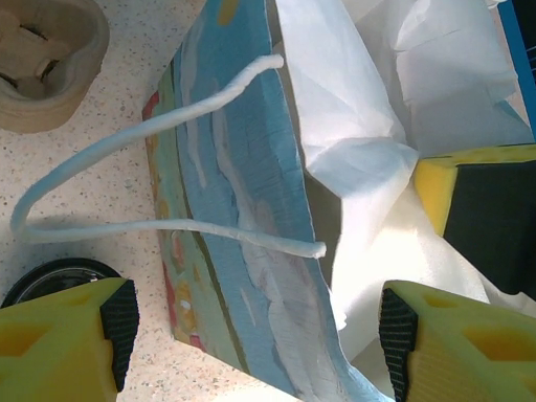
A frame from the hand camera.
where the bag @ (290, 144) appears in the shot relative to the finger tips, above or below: above
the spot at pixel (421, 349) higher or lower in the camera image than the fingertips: lower
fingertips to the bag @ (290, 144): right: 11 mm, then up: 12 mm, then forward: 57 mm
